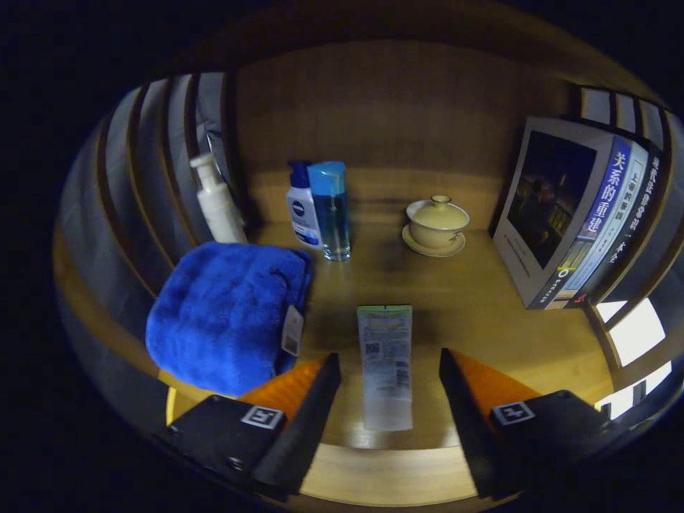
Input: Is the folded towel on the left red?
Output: No, the folded towel on the left is blue.
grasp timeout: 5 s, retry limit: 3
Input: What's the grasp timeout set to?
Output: 5 s
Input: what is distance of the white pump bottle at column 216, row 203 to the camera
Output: 11.1 in.
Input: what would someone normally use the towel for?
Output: Drying off or wiping things
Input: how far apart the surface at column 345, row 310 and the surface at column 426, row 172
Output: 9.9 in.
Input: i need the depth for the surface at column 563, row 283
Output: 6.5 in.
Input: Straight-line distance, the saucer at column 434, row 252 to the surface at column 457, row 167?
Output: 6.0 in.
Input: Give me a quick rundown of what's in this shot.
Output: A fisheye view of a wooden shelf holding a towel, some bottles, a lidded cup, a tube and a few books, with two orange and black gripper fingers in front.
